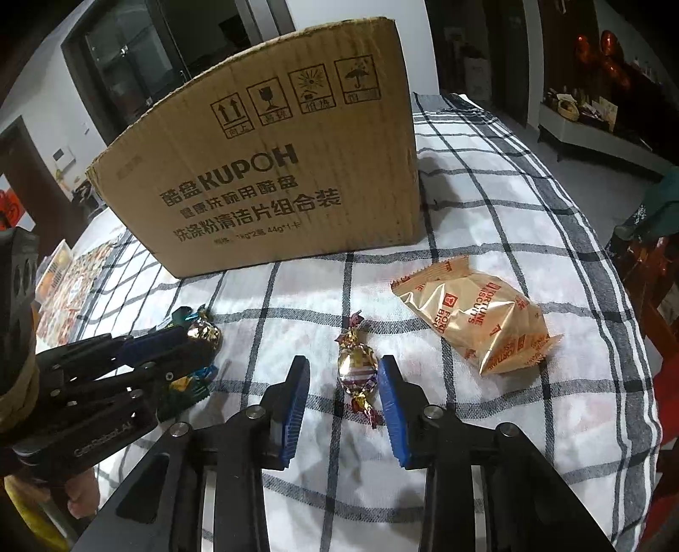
1. Tell me how far into the scene the surface at x=241, y=124 sits, measured from the camera.
The camera is 10.6 centimeters from the surface at x=241, y=124.
2. If I'm looking through this camera, how far away is the surface at x=324, y=367?
Estimated at 14.8 centimeters.
3. Which one's further back, the surface at x=197, y=392 or the surface at x=311, y=109?
the surface at x=197, y=392
4. farther from camera: the surface at x=307, y=242 or the surface at x=433, y=477?
Looks like the surface at x=307, y=242.
5. distance the surface at x=324, y=367 and the surface at x=311, y=109
Straight line: 13.9 centimeters.
6. depth of the surface at x=481, y=358
Maybe 9.5 centimeters.
7. Length of the straight line joining the surface at x=197, y=392 and the surface at x=241, y=124?
Approximately 16.7 centimeters.
8. Give an estimate of the distance between the surface at x=433, y=477 and the surface at x=481, y=358.
Around 5.9 centimeters, point to point.
